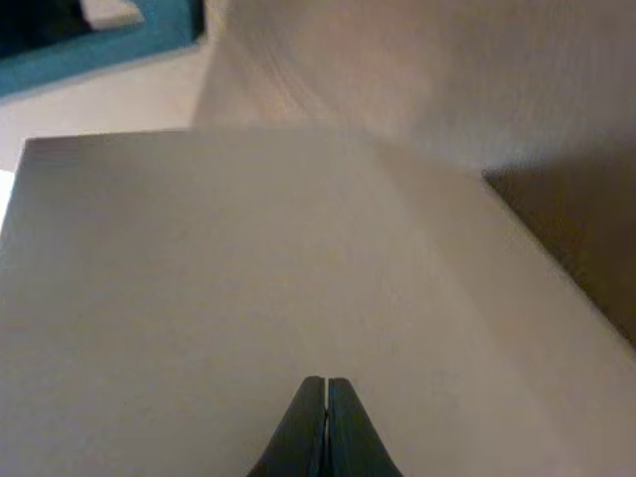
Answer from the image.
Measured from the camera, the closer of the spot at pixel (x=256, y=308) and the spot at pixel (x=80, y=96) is the spot at pixel (x=256, y=308).
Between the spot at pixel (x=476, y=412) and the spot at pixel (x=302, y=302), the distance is 0.056 meters.
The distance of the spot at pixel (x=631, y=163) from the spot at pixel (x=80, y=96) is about 0.870 meters.
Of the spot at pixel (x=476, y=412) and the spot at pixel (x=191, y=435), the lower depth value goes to the spot at pixel (x=191, y=435).
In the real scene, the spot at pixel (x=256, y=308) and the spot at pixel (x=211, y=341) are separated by 0.016 meters, point to point.
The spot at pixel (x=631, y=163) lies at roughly 0.188 meters from the camera.
